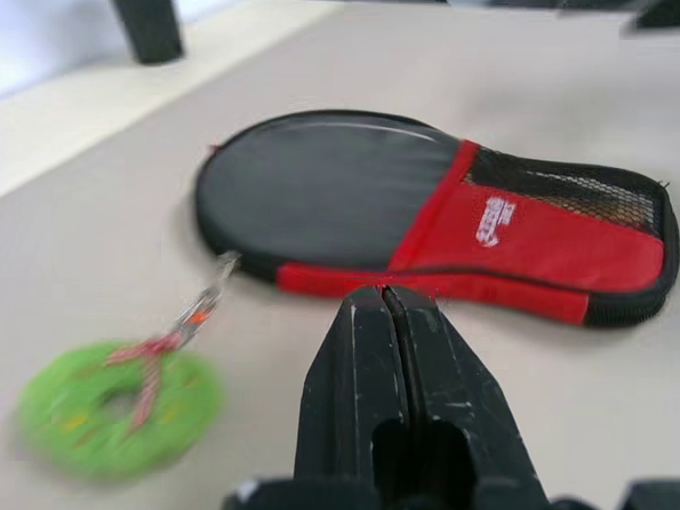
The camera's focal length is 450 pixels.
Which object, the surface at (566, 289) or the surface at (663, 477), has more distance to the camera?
The surface at (566, 289).
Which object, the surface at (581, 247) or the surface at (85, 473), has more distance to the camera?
The surface at (581, 247).
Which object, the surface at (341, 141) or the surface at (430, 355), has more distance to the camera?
The surface at (341, 141).
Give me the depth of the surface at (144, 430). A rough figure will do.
171 mm.
